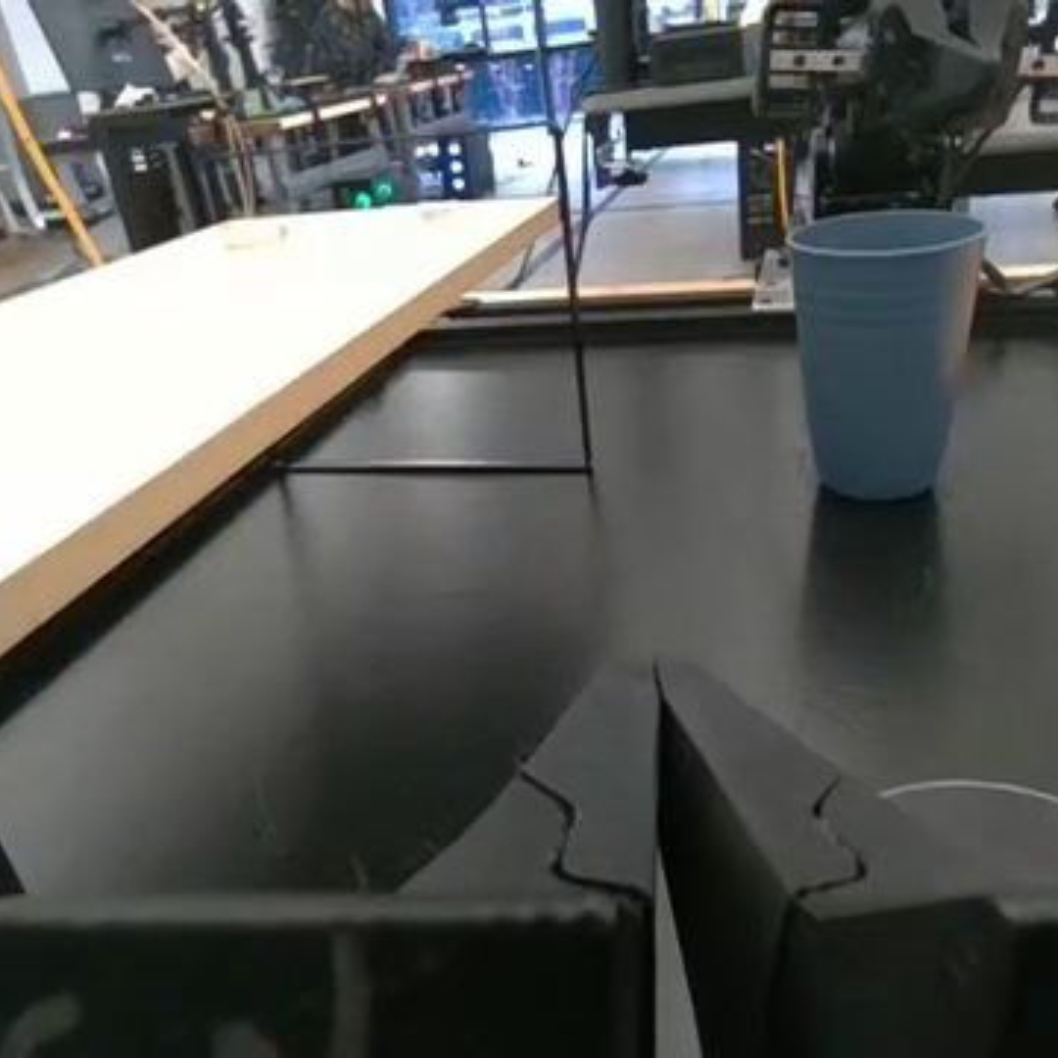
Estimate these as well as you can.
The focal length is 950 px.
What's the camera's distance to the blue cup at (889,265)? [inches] 15.5 inches
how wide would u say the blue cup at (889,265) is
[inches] 2.8 inches
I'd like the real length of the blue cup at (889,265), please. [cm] 13.9 centimeters
